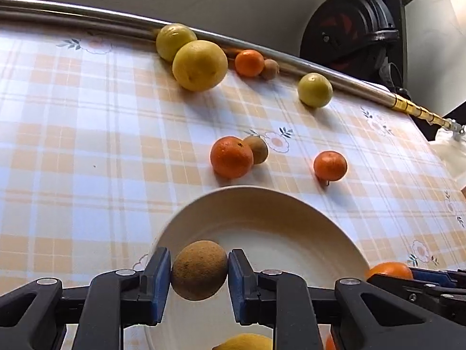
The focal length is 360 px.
(1) If depth is the z coordinate along the optical axis, pointing away from the lens, is the depth of the small brown fruit at pixel (255, 143) lower than that of the brown kiwi-like fruit at pixel (199, 268)?
A: yes
B: no
Solution: B
(2) If your eyes travel down the frame, which of the brown kiwi-like fruit at pixel (199, 268) or the lemon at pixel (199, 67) is the final one they meet?
A: the lemon
B: the brown kiwi-like fruit
Solution: B
